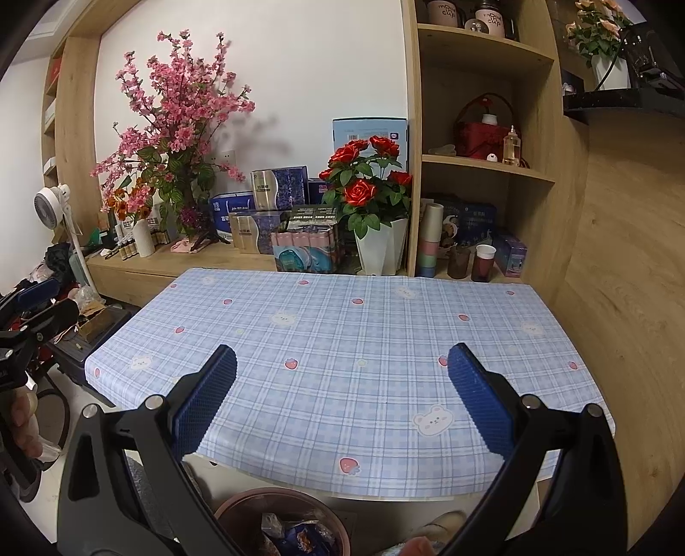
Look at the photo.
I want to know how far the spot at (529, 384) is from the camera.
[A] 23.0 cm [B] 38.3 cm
B
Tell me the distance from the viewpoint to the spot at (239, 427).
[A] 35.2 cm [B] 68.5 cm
A
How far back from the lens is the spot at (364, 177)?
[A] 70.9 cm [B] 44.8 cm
A
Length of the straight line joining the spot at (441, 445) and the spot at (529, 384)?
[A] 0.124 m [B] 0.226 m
B
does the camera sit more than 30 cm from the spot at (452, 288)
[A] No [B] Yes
B
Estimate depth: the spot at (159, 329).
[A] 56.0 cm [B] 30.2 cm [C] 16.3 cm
A
